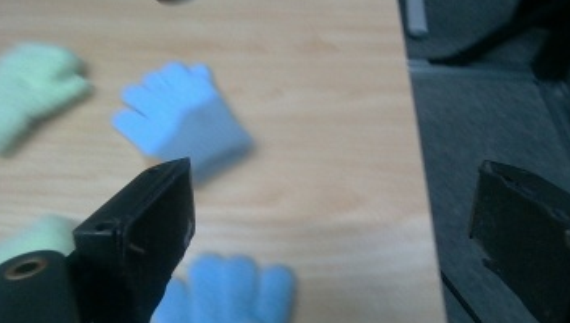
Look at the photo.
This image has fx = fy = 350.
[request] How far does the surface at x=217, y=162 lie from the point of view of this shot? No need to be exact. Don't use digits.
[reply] Twenty-three centimetres
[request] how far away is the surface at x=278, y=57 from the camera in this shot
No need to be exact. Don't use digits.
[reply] Thirty-two centimetres
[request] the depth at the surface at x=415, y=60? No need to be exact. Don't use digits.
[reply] One hundred twenty-three centimetres
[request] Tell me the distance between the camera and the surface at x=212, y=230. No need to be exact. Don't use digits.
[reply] Twenty-one centimetres
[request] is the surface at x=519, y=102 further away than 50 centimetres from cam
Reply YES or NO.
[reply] YES
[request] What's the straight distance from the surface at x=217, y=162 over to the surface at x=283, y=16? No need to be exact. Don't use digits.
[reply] Twenty centimetres
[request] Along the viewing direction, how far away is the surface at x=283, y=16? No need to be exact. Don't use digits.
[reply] Thirty-six centimetres
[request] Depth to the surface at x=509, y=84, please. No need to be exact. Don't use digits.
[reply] One hundred fourteen centimetres
